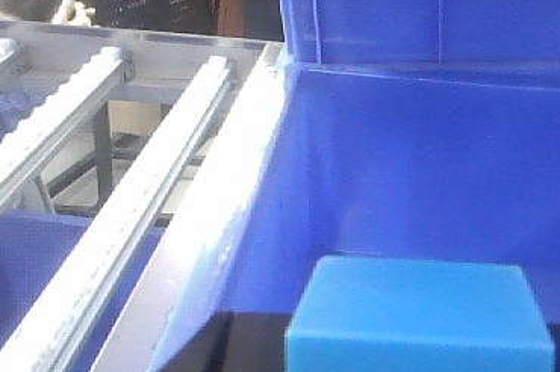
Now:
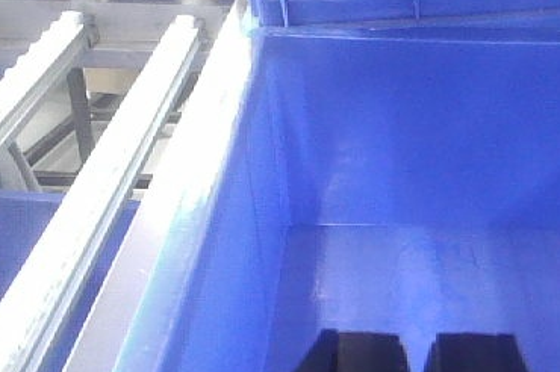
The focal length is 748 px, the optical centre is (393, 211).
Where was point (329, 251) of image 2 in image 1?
hidden
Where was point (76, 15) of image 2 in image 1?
[115, 51]
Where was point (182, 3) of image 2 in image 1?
[215, 45]
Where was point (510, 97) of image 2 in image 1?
[524, 139]
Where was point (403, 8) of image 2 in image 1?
[427, 52]
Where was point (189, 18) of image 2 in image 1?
[222, 59]
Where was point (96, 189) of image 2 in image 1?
[127, 209]
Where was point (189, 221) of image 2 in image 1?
[229, 223]
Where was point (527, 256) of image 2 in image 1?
[534, 290]
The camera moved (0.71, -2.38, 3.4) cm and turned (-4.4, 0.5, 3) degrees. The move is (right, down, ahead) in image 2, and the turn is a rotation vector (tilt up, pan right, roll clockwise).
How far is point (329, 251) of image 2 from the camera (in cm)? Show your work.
In image 1: hidden, so can't triangulate
Depth by eye ~ 60.2 cm
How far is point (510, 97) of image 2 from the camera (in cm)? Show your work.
In image 1: (524, 139)
Lens distortion: small
Corrected for the turn = (524, 139) rotated by (4.4, -0.5, -3) degrees = (513, 74)
Shift in y = 74 - 97 = -23 px
Pixels from centre = 74 - 211 = -137 px
Depth = (focal length * move down - pixels from centre * move ahead) / shift = (748 * (-2.38) - (-137) * 3.4) / (-23) = (-1780.24 - (-465.8)) / (-23) = -1314.44 / (-23) = 57.1 cm
